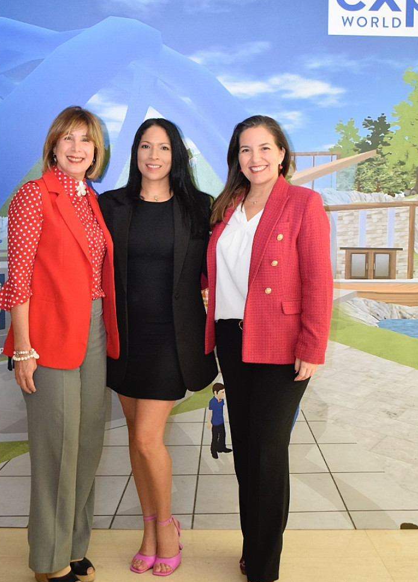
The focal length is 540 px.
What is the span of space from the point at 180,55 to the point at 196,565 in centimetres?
238

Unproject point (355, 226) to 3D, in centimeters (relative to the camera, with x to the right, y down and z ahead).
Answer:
(76, -34, 284)

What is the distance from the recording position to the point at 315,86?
9.07 ft

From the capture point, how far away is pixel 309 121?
276 cm

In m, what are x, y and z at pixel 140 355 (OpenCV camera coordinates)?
(-0.26, 0.24, 2.05)

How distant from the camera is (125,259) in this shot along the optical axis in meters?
1.99

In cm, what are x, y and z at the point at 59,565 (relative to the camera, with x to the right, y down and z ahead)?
(-55, 101, 199)

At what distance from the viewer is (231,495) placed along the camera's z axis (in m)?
2.72

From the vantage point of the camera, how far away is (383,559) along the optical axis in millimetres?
2299

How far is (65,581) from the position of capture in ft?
6.67

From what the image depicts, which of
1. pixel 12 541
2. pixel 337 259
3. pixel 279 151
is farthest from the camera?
pixel 337 259

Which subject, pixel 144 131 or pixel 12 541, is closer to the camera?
pixel 144 131

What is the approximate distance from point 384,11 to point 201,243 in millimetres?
1654

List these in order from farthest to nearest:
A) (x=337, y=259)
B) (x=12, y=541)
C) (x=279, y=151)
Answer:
(x=337, y=259), (x=12, y=541), (x=279, y=151)

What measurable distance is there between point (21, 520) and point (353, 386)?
5.86ft

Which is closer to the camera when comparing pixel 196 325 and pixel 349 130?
pixel 196 325

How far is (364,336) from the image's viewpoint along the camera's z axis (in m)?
2.89

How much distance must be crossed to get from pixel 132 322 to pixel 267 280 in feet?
1.78

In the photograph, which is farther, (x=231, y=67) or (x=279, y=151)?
(x=231, y=67)

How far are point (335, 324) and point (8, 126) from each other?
6.26 feet

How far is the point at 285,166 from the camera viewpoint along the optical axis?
6.74 feet

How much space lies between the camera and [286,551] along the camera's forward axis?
2.36 metres

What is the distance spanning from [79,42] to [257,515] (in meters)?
2.29
